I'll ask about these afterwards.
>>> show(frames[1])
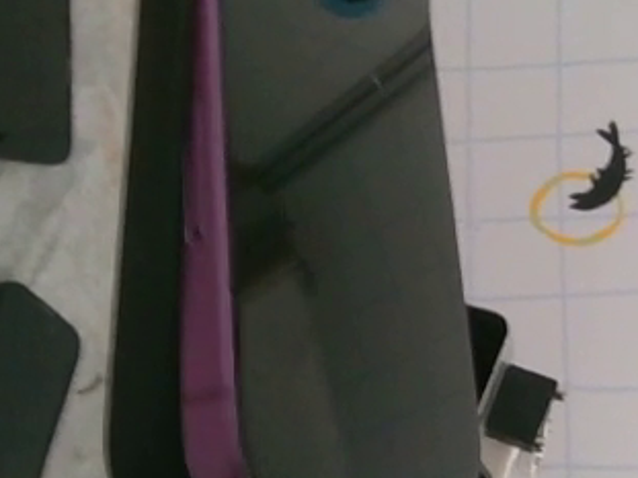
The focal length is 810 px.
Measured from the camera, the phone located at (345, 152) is 126 mm away.
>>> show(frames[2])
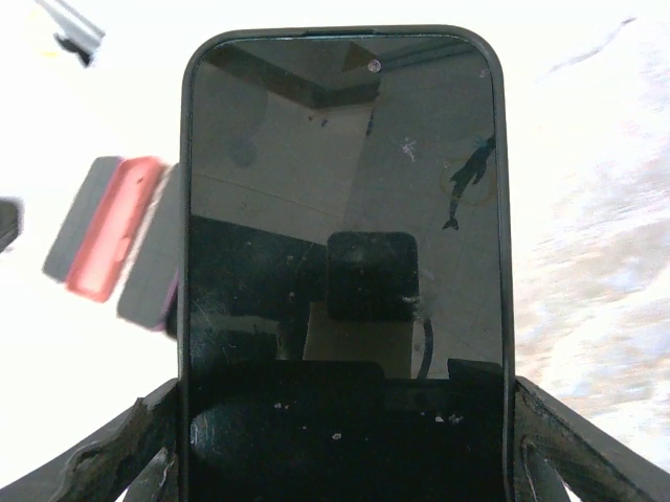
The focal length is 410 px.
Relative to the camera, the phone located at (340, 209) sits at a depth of 90 mm.
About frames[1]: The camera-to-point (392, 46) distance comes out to 146 mm.
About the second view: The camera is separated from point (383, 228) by 89 mm.
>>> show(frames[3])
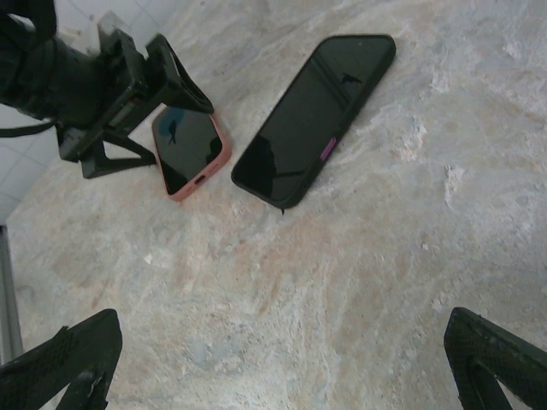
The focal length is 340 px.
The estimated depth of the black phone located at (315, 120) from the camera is 244 mm.
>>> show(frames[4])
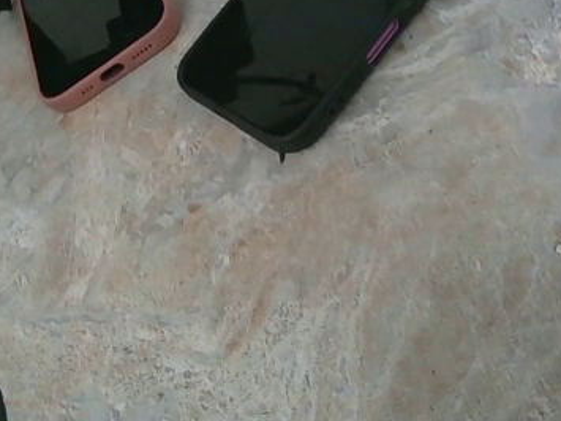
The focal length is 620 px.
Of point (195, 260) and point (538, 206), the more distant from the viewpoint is point (195, 260).
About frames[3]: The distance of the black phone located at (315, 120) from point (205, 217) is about 118 mm.
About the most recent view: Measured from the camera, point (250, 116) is 222 mm away.
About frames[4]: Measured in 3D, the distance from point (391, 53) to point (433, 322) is 98 mm.
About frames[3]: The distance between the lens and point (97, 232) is 369 mm.
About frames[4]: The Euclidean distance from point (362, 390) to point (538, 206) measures 72 mm.
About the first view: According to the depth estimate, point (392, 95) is 143 mm from the camera.
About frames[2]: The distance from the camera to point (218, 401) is 86 mm.
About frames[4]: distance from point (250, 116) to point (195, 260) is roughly 55 mm
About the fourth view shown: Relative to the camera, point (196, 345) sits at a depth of 202 mm.
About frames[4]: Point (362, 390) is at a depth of 173 mm.
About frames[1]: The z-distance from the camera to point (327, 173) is 120 mm.
